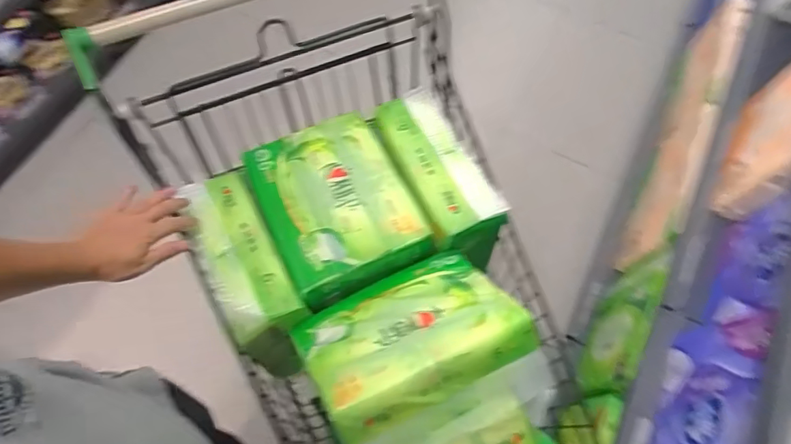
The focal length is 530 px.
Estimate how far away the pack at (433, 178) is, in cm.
82.0
